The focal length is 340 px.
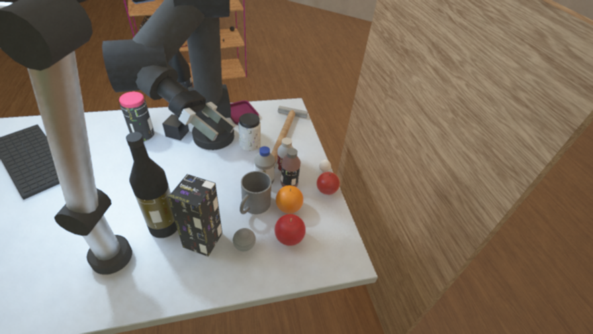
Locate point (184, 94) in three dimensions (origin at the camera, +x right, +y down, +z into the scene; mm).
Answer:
(-228, -148, 688)

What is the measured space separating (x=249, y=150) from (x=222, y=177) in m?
0.137

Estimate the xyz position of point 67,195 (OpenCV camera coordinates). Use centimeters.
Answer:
(-40.9, 5.1, 60.1)

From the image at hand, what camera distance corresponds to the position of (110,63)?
0.659 metres

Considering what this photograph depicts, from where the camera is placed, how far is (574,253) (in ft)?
5.713

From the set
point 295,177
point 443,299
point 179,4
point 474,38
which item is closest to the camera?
point 179,4

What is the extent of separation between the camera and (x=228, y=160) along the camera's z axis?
106.9 cm

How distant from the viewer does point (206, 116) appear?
101.6 cm

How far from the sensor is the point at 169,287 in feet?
2.504

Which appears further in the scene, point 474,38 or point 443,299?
point 443,299

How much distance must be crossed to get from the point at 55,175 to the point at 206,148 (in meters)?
0.422

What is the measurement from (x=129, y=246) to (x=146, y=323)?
0.181 metres

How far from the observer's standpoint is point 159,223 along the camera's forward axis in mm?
809

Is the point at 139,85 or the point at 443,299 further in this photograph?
the point at 443,299

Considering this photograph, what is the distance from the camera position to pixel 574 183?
2.119 metres

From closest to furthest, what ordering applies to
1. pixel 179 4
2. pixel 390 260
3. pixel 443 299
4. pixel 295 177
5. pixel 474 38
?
pixel 179 4
pixel 474 38
pixel 295 177
pixel 390 260
pixel 443 299

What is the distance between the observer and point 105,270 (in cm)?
75.7

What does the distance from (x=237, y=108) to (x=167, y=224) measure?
1.891ft

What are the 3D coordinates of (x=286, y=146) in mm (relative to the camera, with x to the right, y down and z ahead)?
(-28, -58, 970)

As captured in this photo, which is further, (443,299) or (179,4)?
(443,299)

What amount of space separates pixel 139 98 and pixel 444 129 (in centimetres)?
87.7

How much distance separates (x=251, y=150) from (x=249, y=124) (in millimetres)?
101

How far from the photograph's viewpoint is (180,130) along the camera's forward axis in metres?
1.095
